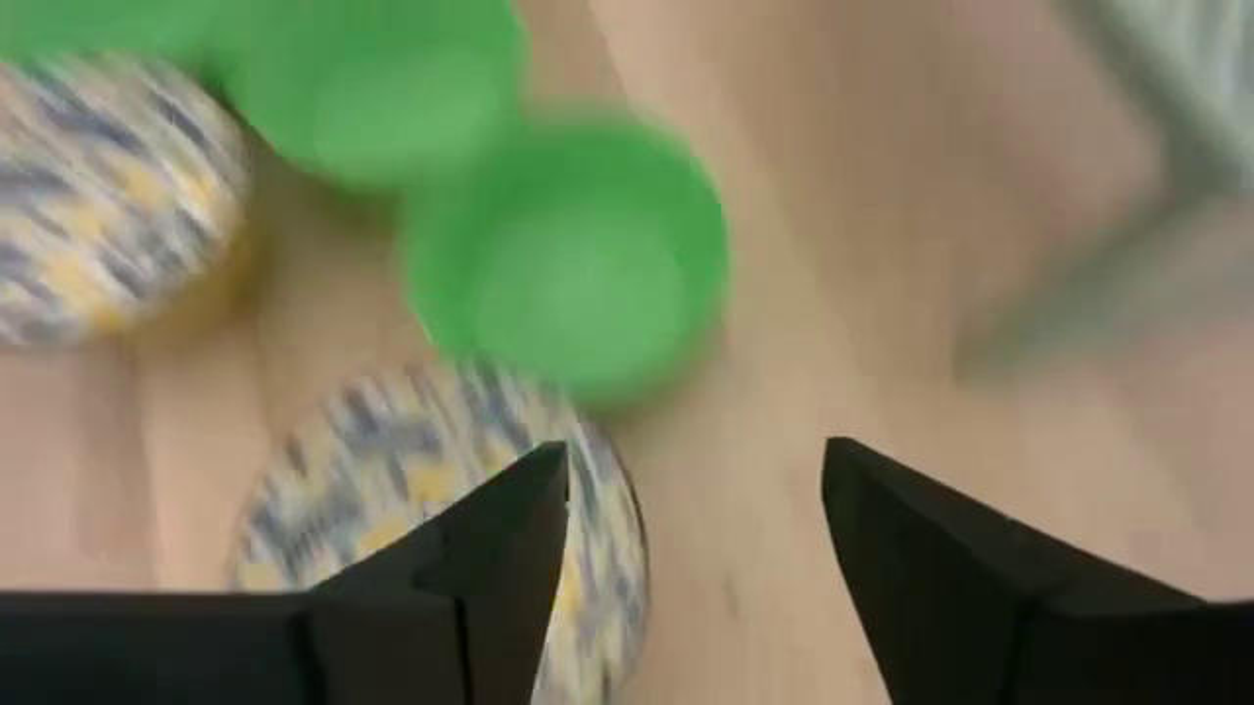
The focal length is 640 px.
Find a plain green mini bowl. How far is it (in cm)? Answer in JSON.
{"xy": [563, 247], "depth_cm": 26.0}
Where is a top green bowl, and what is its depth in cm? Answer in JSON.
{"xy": [373, 81], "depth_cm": 29.6}
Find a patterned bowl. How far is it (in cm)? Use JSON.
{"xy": [424, 427], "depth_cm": 20.1}
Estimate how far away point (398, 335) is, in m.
0.263
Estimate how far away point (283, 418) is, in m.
0.252
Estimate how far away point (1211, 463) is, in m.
0.243
